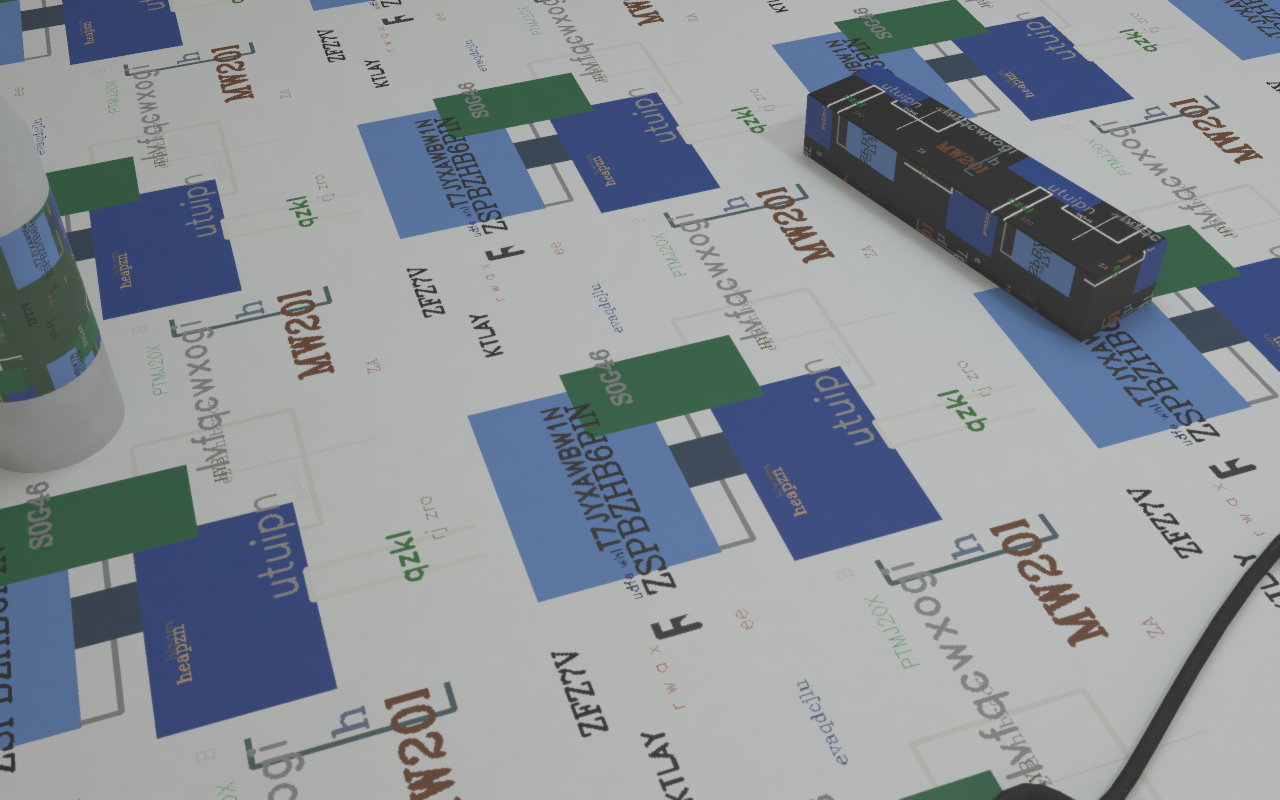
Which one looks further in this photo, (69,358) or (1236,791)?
(69,358)

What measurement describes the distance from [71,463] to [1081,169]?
0.51 metres

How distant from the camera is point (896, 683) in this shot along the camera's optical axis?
53.5 centimetres

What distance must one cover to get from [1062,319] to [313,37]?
467 mm

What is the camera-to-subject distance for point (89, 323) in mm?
603

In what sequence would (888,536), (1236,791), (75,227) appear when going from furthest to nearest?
(75,227), (888,536), (1236,791)

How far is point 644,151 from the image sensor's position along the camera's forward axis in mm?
784

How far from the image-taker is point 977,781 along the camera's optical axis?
50.5cm

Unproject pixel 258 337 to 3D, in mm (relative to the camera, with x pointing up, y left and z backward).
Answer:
(28, 173, -679)

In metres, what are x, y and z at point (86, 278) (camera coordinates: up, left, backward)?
(0.058, 0.263, -0.713)

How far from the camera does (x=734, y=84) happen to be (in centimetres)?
83.2

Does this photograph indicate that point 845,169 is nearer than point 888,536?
No

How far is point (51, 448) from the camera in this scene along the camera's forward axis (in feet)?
2.00

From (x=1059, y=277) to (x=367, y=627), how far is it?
335mm

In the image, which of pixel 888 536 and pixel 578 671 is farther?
pixel 888 536

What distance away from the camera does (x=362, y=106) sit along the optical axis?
2.692 feet

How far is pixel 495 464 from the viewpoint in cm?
61.8

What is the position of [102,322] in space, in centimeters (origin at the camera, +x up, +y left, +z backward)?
(3.6, 24.7, -68.8)

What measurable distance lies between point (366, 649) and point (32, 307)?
0.600 feet

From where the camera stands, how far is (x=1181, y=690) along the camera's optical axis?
0.52 meters

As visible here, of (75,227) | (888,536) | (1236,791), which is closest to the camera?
(1236,791)

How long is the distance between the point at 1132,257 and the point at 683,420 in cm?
21.0

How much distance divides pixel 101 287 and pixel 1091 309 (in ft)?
1.49
